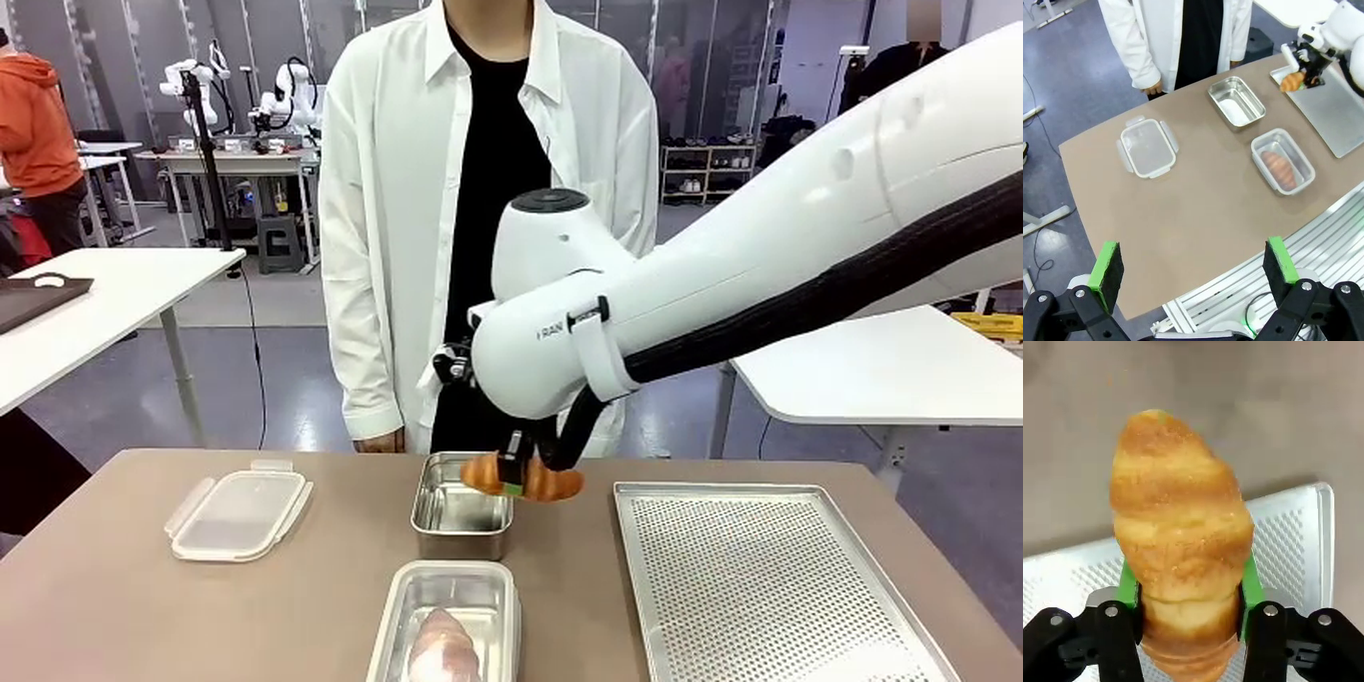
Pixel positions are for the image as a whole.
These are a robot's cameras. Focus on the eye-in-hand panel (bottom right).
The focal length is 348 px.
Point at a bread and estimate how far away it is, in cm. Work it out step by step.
Position in the image: (1179, 510)
Edges: (1124, 558), (1252, 539)
Apparent size = √((1252 − 1124)² + (558 − 539)²) = 129 px
Physical size ≈ 4.5 cm
Depth = focal length × physical size ÷ apparent size = 348 × 4.5 ÷ 129 = 12.1 cm
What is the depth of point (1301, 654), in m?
0.096
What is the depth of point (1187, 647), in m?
0.110
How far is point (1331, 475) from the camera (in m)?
0.308
